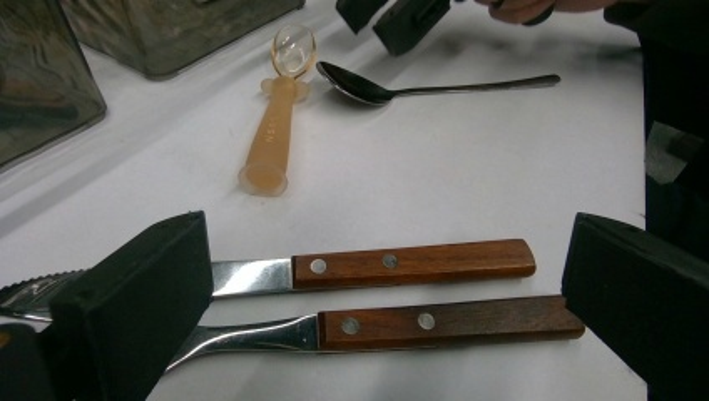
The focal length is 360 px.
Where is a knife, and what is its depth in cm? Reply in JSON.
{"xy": [535, 318], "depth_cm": 13.2}
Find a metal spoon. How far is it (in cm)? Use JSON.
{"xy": [350, 84], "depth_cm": 21.3}
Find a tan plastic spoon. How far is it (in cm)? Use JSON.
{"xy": [261, 174], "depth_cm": 16.0}
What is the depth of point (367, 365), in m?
0.125
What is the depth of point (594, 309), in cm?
7.5
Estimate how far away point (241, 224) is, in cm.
15.5
